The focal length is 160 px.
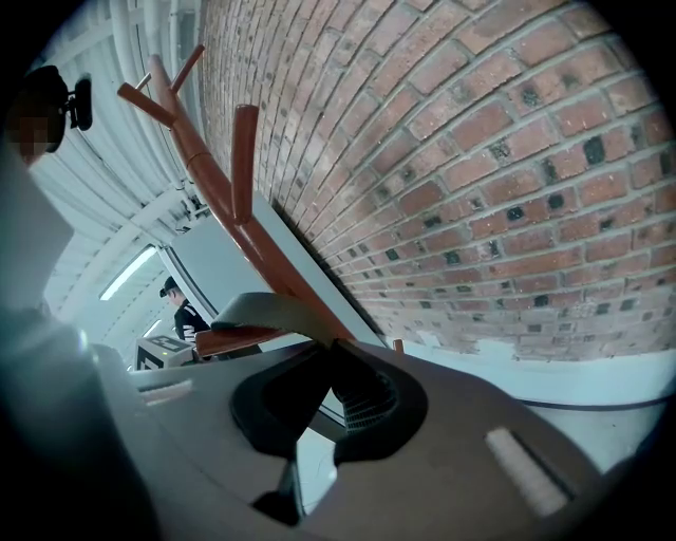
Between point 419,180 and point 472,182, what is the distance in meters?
0.108

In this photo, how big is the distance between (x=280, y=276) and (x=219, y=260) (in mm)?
627

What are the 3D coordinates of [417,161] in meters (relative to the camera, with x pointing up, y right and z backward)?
(0.214, 0.161, -0.271)

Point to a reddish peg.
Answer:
(238, 338)

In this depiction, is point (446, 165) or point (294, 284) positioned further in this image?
point (446, 165)

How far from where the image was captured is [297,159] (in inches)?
19.28

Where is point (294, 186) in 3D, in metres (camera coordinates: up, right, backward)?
(0.330, -0.186, -0.608)

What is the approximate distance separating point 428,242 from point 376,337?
0.715 m

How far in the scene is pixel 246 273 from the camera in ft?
2.045

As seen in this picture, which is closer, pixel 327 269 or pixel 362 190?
pixel 362 190

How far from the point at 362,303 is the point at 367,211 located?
58.7 cm

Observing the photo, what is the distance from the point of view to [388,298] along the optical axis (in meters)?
0.679

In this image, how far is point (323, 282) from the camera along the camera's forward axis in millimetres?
799

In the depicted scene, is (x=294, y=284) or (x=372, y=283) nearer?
(x=294, y=284)

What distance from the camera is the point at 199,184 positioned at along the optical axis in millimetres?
115

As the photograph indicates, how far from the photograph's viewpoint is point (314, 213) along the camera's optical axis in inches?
25.34

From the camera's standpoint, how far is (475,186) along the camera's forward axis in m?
0.225

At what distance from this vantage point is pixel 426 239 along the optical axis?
0.379 m
